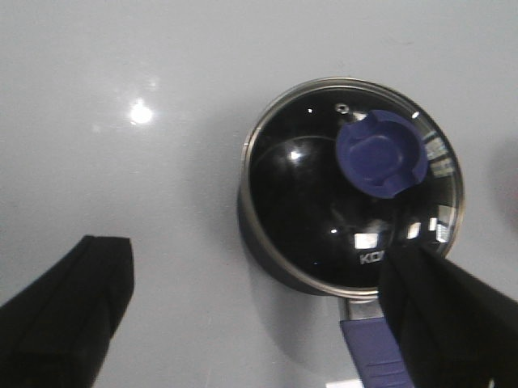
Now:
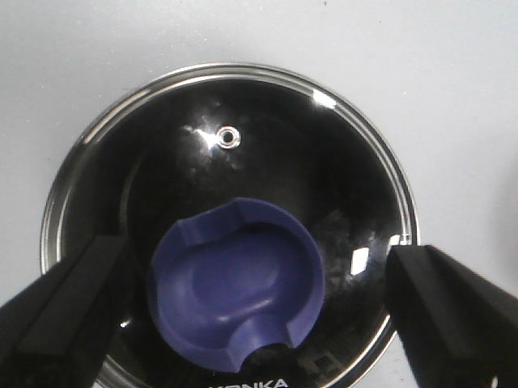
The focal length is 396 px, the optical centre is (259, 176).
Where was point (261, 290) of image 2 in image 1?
[392, 157]
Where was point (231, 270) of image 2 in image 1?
[374, 148]
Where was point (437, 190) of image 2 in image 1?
hidden
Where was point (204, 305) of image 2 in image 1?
[366, 165]
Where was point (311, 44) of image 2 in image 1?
hidden
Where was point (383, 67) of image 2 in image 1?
hidden
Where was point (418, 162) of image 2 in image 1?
hidden
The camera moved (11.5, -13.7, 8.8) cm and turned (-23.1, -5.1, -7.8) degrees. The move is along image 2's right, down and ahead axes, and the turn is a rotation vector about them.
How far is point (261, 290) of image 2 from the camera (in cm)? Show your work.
Same point in image 1: (392, 157)
Lens distortion: small
Corrected for the turn = (392, 157) rotated by (23.1, 5.1, 7.8) degrees = (462, 5)
Parallax in y = 5 − 290 = -285 px
Pixels from centre = 5 − 176 = -171 px
Depth = (focal length × move down − pixels from centre × move ahead) / parallax = (396 × (-13.7) − (-171) × 8.8) / (-285) = (-5425.2 − (-1504.8)) / (-285) = -3920.4 / (-285) = 13.8 cm
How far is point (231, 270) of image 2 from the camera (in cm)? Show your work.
Same point in image 1: (374, 148)
Lens distortion: small
Corrected for the turn = (374, 148) rotated by (23.1, 5.1, 7.8) degrees = (445, -8)
Parallax in y = -8 − 270 = -278 px
Pixels from centre = -8 − 176 = -184 px
Depth = (focal length × move down − pixels from centre × move ahead) / parallax = (396 × (-13.7) − (-184) × 8.8) / (-278) = (-5425.2 − (-1619.2)) / (-278) = -3806 / (-278) = 13.7 cm
